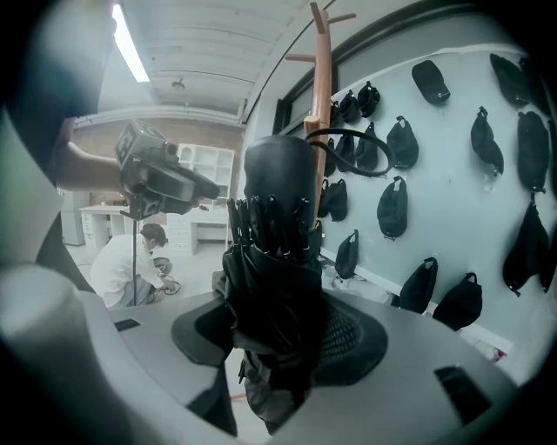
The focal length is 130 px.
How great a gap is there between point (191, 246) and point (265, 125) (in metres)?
2.22

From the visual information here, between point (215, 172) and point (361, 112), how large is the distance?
7.793ft

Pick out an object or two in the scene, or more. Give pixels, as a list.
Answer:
- umbrella (274, 287)

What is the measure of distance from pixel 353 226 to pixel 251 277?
76.4 cm

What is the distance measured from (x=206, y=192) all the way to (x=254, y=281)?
184 millimetres

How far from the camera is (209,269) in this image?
1.71 m

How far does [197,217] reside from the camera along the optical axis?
1.95 meters

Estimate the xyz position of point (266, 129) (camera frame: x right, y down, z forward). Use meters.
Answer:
(-0.178, -1.310, 1.657)

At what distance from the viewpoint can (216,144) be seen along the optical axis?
230.6 centimetres

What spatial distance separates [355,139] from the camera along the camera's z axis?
0.67m

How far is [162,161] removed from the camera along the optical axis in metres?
0.17

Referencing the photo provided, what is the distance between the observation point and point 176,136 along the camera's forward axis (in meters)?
1.91

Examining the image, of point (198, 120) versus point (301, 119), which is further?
point (198, 120)

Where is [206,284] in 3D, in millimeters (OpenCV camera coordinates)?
(-886, 777, 1401)

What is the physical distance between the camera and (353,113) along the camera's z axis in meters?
0.63

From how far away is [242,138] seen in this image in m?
2.50

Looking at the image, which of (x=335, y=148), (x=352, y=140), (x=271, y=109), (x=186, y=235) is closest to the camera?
(x=352, y=140)

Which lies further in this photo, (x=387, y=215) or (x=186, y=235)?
(x=186, y=235)
